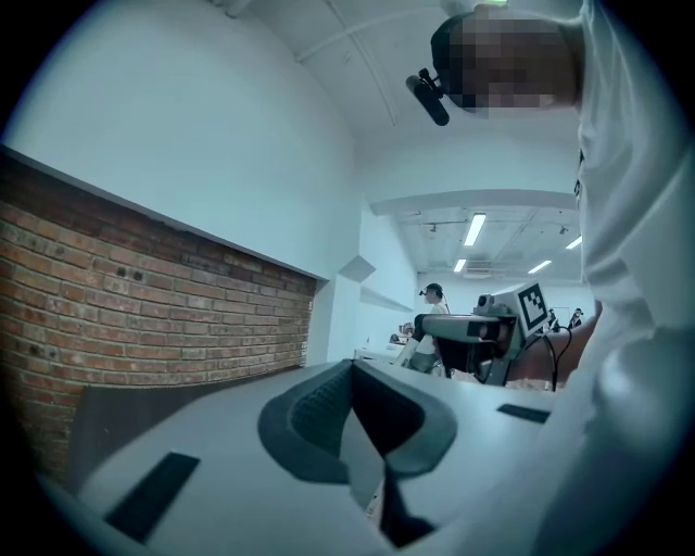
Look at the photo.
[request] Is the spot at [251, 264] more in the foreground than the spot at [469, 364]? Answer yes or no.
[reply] No.
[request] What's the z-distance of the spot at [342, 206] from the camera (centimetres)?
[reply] 129.1
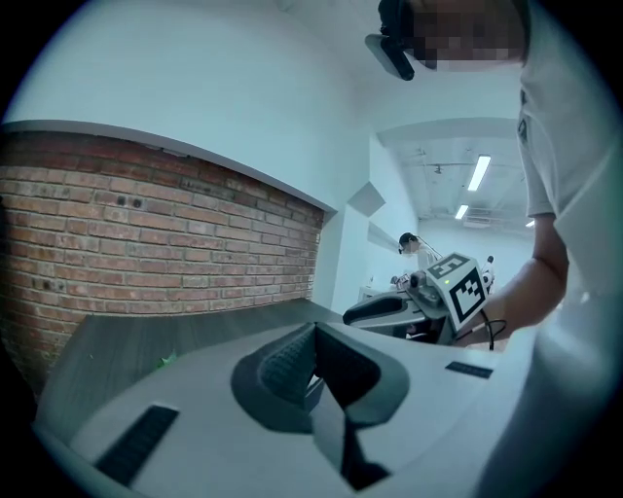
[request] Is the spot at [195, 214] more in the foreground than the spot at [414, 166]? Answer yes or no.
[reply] Yes.
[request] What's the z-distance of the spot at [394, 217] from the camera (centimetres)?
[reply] 210.9
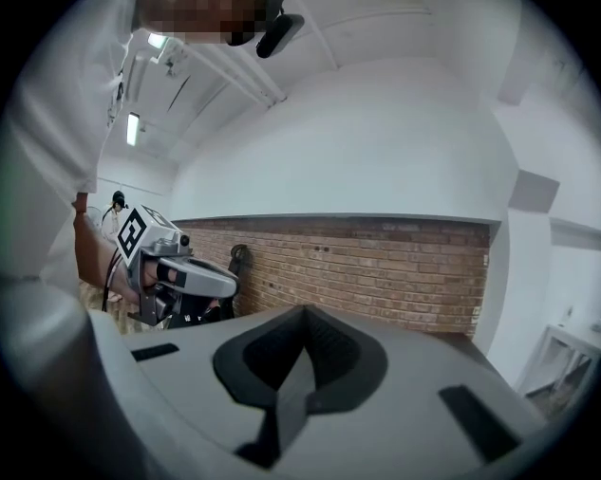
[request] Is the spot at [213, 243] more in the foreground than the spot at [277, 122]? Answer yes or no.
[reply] No.
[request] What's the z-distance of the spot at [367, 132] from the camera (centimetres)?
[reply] 74.7
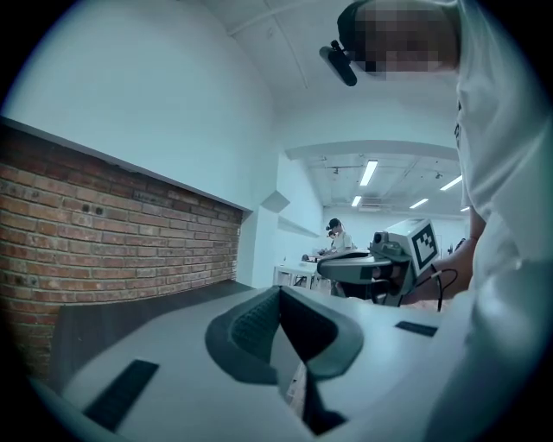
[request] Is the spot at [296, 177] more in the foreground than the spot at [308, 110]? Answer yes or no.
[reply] No.
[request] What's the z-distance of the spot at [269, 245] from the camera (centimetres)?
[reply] 136.9
